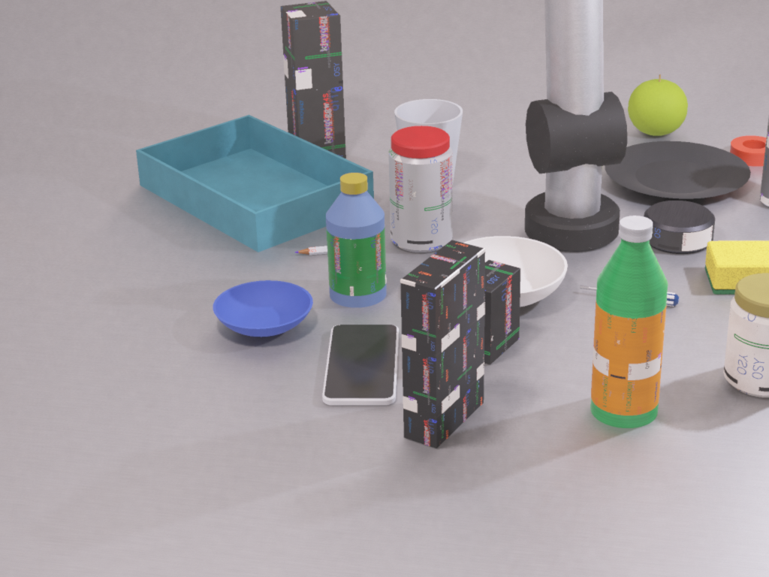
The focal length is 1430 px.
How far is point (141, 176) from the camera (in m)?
1.916
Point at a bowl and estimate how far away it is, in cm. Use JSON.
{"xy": [263, 307], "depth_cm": 161.1}
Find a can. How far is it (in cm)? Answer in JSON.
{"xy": [680, 226], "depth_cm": 169.8}
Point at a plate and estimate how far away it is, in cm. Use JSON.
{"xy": [680, 170], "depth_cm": 191.9}
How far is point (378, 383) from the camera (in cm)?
145.7
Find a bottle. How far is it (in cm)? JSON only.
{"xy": [628, 330], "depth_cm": 133.8}
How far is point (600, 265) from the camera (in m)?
1.691
